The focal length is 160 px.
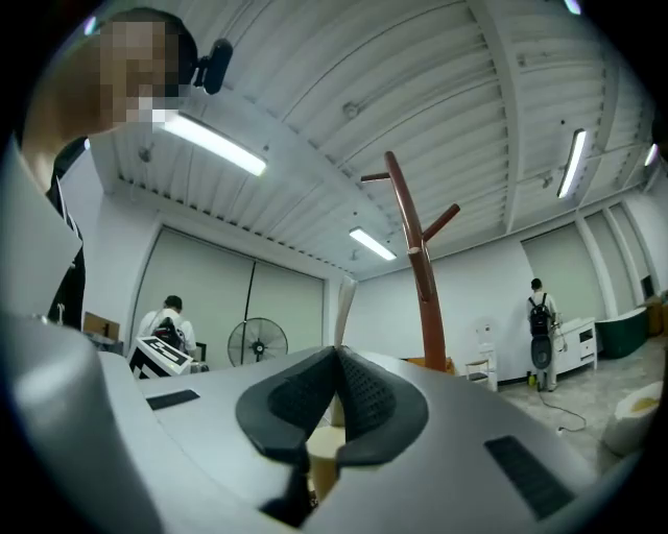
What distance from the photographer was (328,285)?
5299 millimetres

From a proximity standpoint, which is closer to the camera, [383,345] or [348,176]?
[348,176]

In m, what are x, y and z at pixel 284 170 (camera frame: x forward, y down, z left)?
(2.216, -1.529, 0.805)

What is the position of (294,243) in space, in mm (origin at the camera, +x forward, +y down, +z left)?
(4200, -630, 1099)

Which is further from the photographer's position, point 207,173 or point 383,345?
point 383,345

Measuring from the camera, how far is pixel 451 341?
3.492m

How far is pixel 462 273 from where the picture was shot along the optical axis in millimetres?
3740

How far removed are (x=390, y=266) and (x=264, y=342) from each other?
14.122 feet

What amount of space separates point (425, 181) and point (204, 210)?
177.86 inches

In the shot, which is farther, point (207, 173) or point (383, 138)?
point (207, 173)

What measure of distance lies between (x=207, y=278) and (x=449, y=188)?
18.027ft

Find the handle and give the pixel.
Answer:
[344,312]

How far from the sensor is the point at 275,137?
5.191ft

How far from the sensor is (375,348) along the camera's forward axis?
4977 millimetres

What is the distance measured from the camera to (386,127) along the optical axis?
1.572 meters

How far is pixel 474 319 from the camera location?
3.221 m

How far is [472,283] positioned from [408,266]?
1.941m

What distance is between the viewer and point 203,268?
3138 millimetres
